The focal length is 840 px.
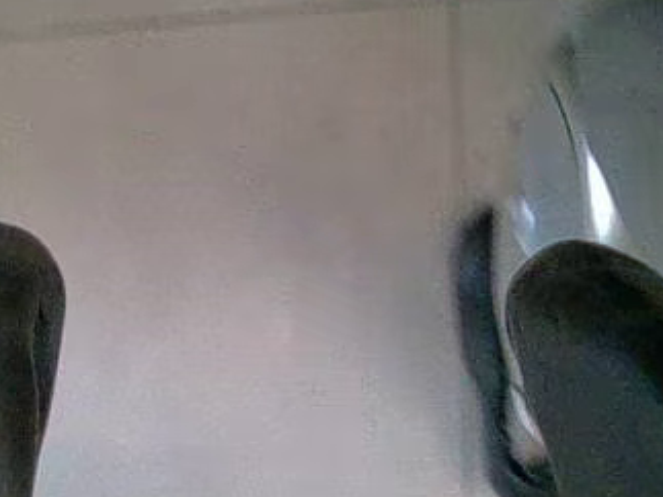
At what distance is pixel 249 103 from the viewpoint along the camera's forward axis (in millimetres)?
521

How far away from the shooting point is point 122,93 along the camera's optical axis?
51.8cm

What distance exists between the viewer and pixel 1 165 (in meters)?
0.520

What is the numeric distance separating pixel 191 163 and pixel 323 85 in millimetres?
95

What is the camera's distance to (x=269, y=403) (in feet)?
1.774

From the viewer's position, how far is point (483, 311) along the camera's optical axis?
530mm

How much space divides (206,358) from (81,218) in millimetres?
121

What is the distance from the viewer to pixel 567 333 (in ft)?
0.302

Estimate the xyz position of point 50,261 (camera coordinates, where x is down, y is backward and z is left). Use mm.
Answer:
(2, -98, 34)

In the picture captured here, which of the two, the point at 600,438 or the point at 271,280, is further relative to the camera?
the point at 271,280

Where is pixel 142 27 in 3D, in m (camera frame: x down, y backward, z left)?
(-0.139, -0.515, 0.119)

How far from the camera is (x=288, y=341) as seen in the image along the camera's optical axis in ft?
1.759

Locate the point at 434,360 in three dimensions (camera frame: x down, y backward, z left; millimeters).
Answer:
(70, -537, -63)

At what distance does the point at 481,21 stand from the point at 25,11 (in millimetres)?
284

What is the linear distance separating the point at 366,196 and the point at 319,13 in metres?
0.116

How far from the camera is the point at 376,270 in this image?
531 mm

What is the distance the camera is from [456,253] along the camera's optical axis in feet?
1.737

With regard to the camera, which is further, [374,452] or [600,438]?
[374,452]

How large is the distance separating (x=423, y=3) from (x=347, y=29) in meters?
0.049

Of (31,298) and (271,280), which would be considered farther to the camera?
(271,280)

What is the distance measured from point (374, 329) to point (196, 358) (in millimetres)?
116
